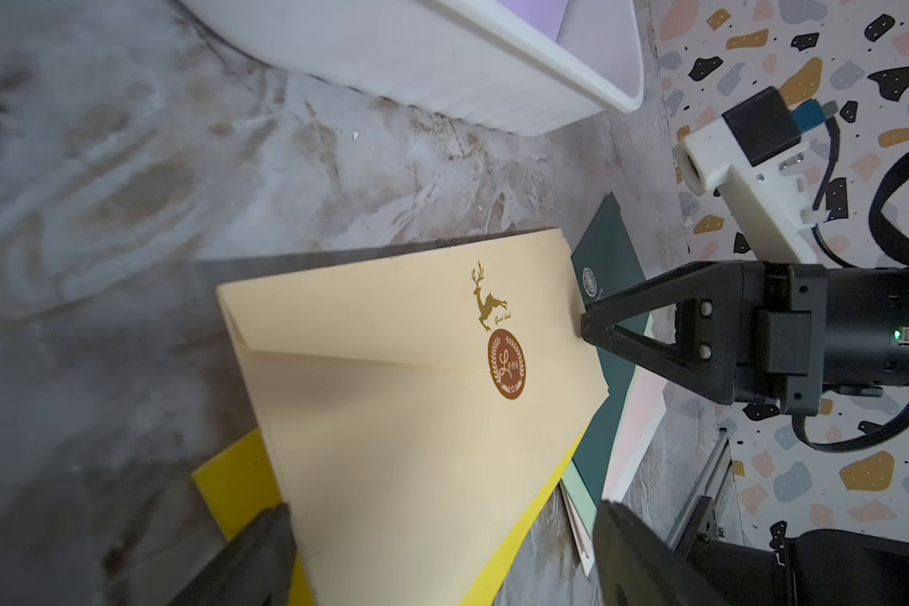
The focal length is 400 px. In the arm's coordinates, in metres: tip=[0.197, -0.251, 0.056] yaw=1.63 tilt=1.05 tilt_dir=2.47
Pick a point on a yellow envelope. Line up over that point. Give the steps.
Yellow envelope: at (236, 477)
Spot straight below the gripper: (363, 504)
Gap right in the image ≈ -0.031 m
Gap up in the image ≈ 0.010 m
Image right, in the arm's axes = (cos(yaw), sin(yaw)) = (cos(1.63), sin(1.63)) = (-0.059, 0.998)
Image up, in the arm's axes = (-sin(yaw), cos(yaw)) = (-0.998, -0.059)
Move = gap right × image right + gap up × image up = -0.031 × (-0.059, 0.998) + 0.010 × (-0.998, -0.059) = (-0.008, -0.032) m
Goal = tip + move = (0.197, -0.251) + (-0.008, -0.032) = (0.189, -0.283) m
Length of the move = √((-0.008)² + (-0.032)²) = 0.033 m
Lined up before the move (within 0.02 m)? 0.033 ≥ 0.02, so no
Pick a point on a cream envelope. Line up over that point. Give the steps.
Cream envelope: at (408, 415)
Spot straight below the gripper: (363, 504)
Gap right in the image ≈ 0.018 m
Gap up in the image ≈ 0.022 m
Image right, in the arm's axes = (cos(yaw), sin(yaw)) = (cos(1.63), sin(1.63)) = (-0.059, 0.998)
Image up, in the arm's axes = (-sin(yaw), cos(yaw)) = (-0.998, -0.059)
Move = gap right × image right + gap up × image up = 0.018 × (-0.059, 0.998) + 0.022 × (-0.998, -0.059) = (-0.023, 0.017) m
Goal = tip + move = (0.197, -0.251) + (-0.023, 0.017) = (0.174, -0.234) m
Length of the move = √((-0.023)² + 0.017²) = 0.029 m
Lined up before the move (within 0.02 m)? 0.029 ≥ 0.02, so no
